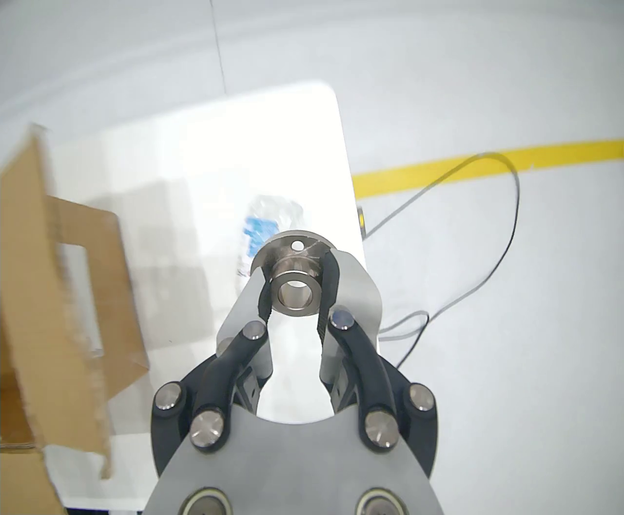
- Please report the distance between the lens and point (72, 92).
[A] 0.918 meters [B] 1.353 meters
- A
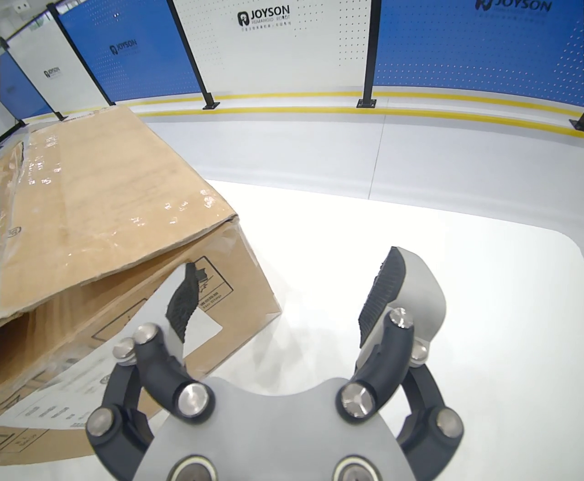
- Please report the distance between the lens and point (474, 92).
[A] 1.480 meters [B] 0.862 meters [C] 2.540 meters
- A
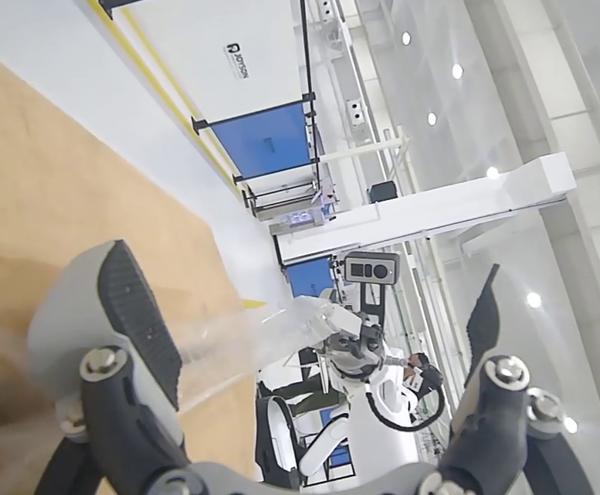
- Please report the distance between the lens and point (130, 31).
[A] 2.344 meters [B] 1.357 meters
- A
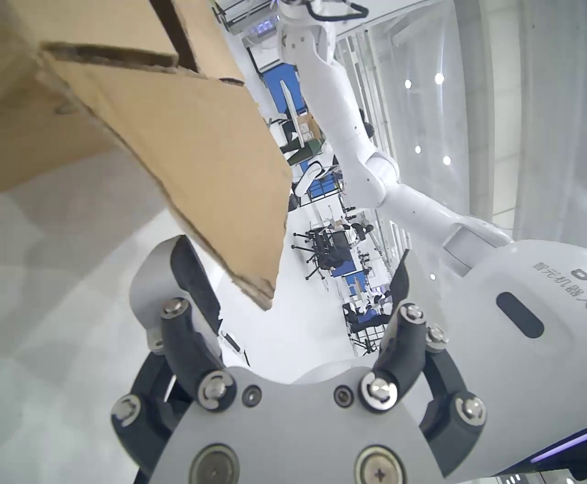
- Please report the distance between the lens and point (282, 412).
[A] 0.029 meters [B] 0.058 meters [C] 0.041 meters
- B
